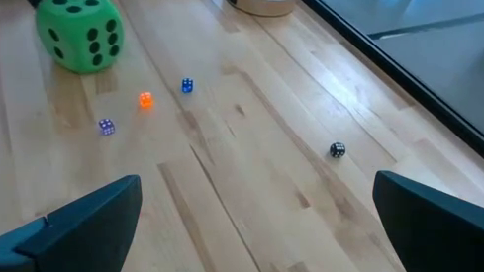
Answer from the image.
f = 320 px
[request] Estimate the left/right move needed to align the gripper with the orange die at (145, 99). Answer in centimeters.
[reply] 12.2 centimeters to the left or so.
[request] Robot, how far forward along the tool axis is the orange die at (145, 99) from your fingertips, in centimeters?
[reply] 29.1 centimeters forward.
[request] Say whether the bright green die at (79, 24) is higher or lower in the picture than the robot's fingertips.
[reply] In the picture, the bright green die at (79, 24) appears higher than the robot's fingertips.
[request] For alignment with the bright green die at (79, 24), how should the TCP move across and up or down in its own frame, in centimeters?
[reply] Move the gripper 19.0 centimeters to the left and 4.8 centimeters up.
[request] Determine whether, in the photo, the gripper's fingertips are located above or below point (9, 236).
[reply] The gripper's fingertips appear above point (9, 236) in the photo.
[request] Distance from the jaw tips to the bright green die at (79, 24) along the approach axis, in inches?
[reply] Roughly 11.6 inches ahead of the tips.
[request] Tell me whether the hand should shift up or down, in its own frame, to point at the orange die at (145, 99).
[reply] For pointing at the orange die at (145, 99), the required vertical shift in the end effector's frame is down.
